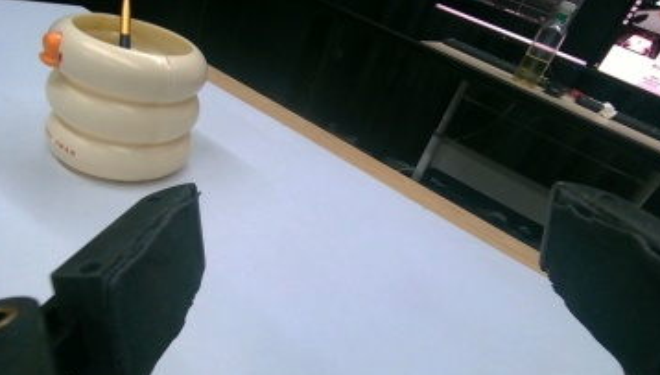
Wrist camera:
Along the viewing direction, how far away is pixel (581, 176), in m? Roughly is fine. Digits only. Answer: 1.55
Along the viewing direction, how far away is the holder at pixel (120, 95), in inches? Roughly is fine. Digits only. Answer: 10
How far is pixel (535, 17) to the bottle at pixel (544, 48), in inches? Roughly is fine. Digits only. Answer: 14
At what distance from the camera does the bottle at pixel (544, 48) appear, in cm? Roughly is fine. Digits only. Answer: 117
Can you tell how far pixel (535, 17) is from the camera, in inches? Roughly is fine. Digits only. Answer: 56
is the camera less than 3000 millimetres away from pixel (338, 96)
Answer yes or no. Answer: Yes
